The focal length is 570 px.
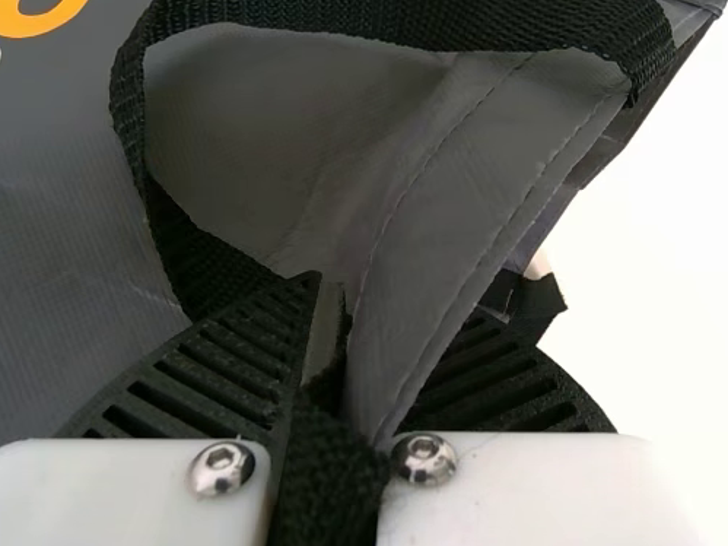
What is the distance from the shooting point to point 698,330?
33.5 centimetres

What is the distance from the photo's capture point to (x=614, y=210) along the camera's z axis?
0.355 meters

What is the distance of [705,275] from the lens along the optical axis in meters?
0.347

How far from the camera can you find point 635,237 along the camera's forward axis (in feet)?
1.148

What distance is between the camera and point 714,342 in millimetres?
334

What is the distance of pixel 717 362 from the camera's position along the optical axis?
12.98 inches
